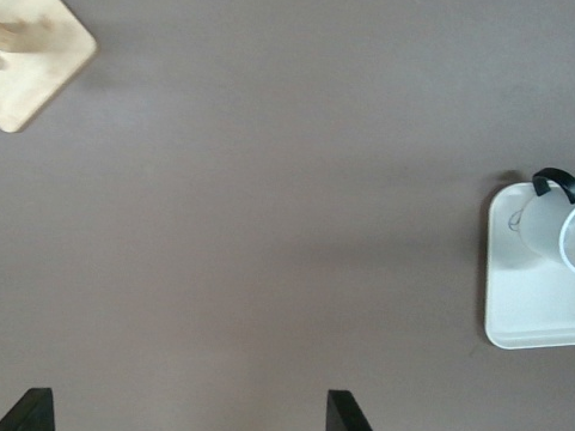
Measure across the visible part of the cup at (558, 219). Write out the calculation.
Actual size: about 10.2 cm
Endpoints: (558, 169), (558, 261)
Size in the image = 261 - 169 = 92 px
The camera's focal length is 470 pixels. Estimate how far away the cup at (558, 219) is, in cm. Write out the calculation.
Depth = focal length * actual size / size in the image = 470 * 10.2 / 92 = 52.1 cm
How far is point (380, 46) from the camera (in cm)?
54.0
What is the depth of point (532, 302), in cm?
60.2
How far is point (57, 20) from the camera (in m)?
0.540
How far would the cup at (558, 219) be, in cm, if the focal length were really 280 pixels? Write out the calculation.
Depth = focal length * actual size / size in the image = 280 * 10.2 / 92 = 31.0 cm
